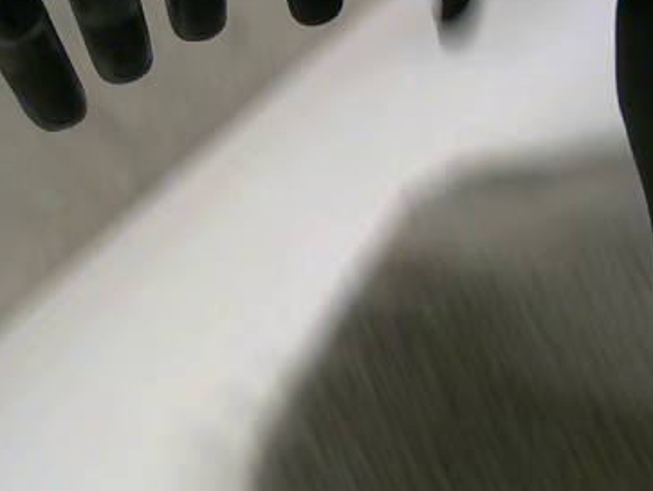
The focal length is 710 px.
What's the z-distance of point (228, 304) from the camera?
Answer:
43.0 cm
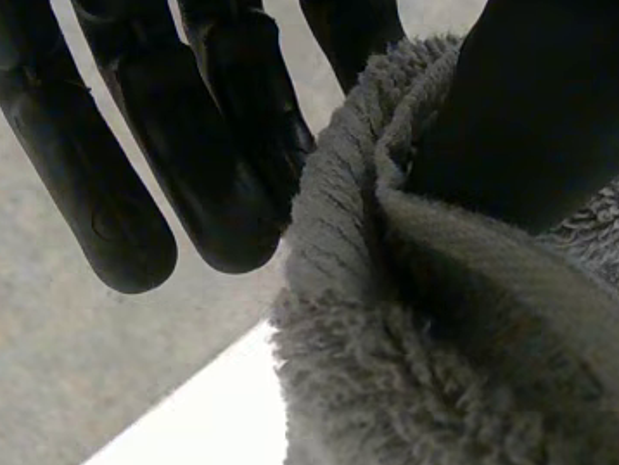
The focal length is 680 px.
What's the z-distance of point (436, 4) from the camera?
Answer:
73.9 cm
